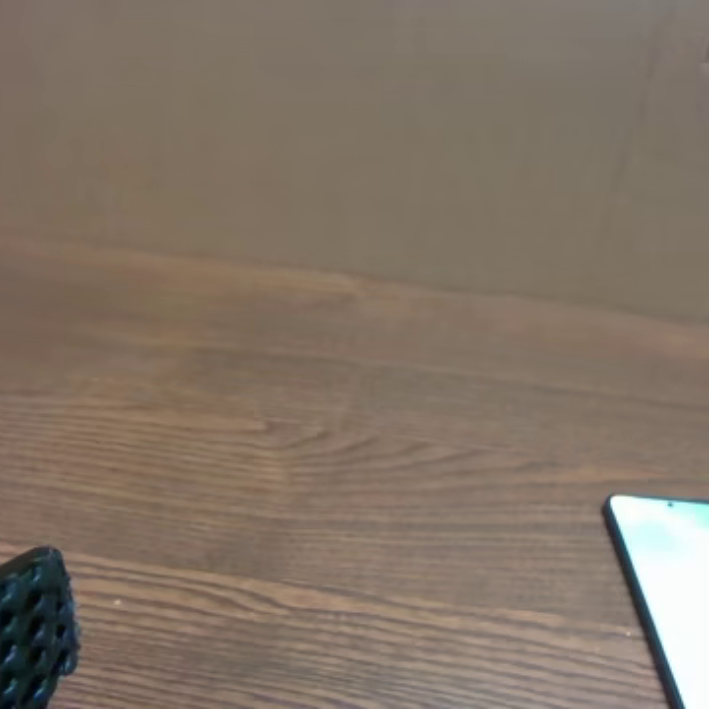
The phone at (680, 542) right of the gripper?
Yep
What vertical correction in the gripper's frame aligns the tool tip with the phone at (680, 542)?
Down by 0.165 m
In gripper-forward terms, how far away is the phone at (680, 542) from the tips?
Around 0.189 m
